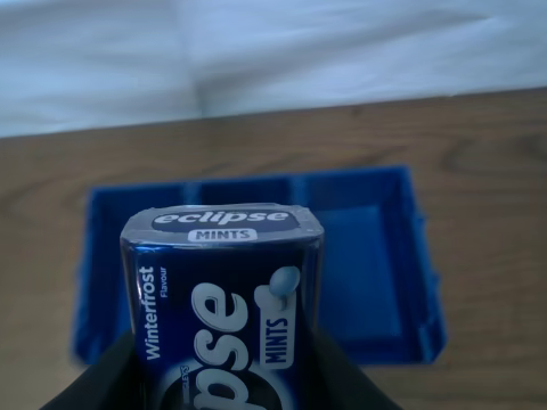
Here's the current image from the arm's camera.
**Question:** does the mint tin seen at (x=220, y=297) exceed 2 in in distance from the camera
True or false?
**Answer:** True

**Question:** Tell me the distance from the viewpoint to the surface at (x=161, y=97).
**Answer:** 17 in

**Question:** What distance is there between the mint tin seen at (x=220, y=297) and the surface at (x=161, y=97)?
**Answer:** 16 in

**Question:** What's the depth to the surface at (x=42, y=370)?
**Answer:** 14 in

**Question:** Check: the surface at (x=484, y=334) nearer than 40 in to camera? True or false?
**Answer:** True

**Question:** Depth of the surface at (x=181, y=59) from the viewer?
**Answer:** 15 in

**Question:** How far is the surface at (x=117, y=171) from me, looking through this camera?
**Answer:** 17 in

**Question:** What's the distance from my viewpoint to the surface at (x=39, y=308)?
**Answer:** 15 in

